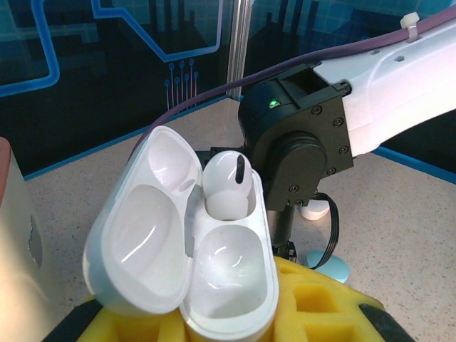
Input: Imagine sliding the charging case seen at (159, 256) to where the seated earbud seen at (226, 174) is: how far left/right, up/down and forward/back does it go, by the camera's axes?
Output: Right: 15 millimeters / up: 17 millimeters / forward: 21 millimeters
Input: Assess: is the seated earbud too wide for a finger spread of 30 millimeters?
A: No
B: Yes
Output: A: No
